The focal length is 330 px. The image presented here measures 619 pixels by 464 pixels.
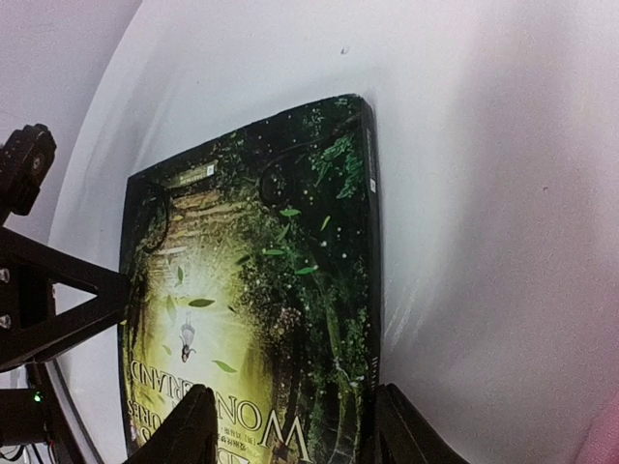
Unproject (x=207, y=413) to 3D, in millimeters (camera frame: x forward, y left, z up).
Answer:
(73, 24, -45)

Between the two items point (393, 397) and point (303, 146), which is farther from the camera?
point (303, 146)

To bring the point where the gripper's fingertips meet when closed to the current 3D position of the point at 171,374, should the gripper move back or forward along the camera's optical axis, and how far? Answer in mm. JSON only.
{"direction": "forward", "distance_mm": 41}

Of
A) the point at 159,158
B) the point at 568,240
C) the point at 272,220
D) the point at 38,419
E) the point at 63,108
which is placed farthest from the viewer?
the point at 63,108

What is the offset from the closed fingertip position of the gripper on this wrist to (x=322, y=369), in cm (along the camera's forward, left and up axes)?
(0.0, -0.4, 1.0)

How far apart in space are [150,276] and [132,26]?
1.072 feet

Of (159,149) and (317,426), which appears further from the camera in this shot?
(159,149)

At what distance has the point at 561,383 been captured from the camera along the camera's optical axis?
0.214 feet

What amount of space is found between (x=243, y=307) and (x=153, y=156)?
0.436 feet

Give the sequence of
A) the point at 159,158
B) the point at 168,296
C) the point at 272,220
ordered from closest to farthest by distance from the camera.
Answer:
the point at 272,220, the point at 168,296, the point at 159,158

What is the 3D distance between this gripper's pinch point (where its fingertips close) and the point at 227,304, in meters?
0.05

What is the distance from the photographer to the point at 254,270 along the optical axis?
0.377 feet

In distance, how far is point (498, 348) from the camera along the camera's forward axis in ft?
0.26

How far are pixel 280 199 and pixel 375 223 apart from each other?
0.03 meters

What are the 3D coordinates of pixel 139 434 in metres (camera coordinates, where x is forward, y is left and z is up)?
(0.147, 0.091, -0.112)

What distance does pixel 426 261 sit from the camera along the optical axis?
0.09 meters

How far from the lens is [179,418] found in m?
0.07

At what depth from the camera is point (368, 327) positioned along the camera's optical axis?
0.09 m

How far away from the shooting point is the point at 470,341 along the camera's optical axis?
0.271ft

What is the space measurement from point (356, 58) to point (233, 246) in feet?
0.29

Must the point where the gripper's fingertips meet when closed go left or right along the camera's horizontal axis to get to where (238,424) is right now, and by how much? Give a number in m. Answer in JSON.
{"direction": "left", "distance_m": 0.026}

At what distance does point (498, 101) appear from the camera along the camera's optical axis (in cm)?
8.7

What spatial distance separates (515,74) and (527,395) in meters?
0.10

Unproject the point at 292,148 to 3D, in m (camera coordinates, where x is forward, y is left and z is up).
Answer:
(0.114, 0.003, 0.029)

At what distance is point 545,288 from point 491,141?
0.05m

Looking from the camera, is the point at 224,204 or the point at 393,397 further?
the point at 224,204

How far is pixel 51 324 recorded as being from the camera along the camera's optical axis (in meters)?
0.11
